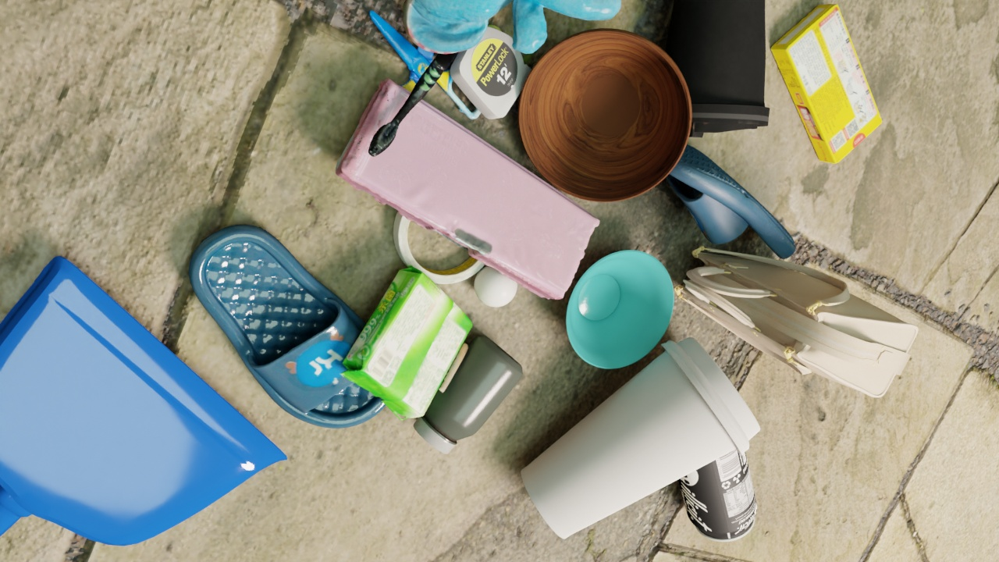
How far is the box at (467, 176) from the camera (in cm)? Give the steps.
Opposite edges: (357, 124), (580, 262)
True size: about 22.6 cm
Apparent size = sqrt((580 - 357)^2 + (262 - 124)^2) = 262 px
Focal length: about 720 px
Distance from the camera = focal length * true size / apparent size = 720 * 22.6 / 262 = 62.1 cm
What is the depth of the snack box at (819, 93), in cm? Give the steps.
Opposite edges: (801, 19), (854, 148)
True size: about 14.8 cm
Apparent size = sqrt((854 - 801)^2 + (148 - 19)^2) = 139 px
Distance from the camera = focal length * true size / apparent size = 720 * 14.8 / 139 = 76.7 cm
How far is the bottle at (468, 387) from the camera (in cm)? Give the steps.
Opposite edges: (503, 350), (427, 442)
True size: about 11.3 cm
Apparent size = sqrt((503 - 427)^2 + (442 - 350)^2) = 119 px
Distance from the camera = focal length * true size / apparent size = 720 * 11.3 / 119 = 68.4 cm
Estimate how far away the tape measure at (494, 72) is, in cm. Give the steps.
Opposite edges: (457, 54), (508, 111)
True size: about 6.6 cm
Apparent size = sqrt((508 - 457)^2 + (111 - 54)^2) = 76 px
Distance from the camera = focal length * true size / apparent size = 720 * 6.6 / 76 = 62.5 cm
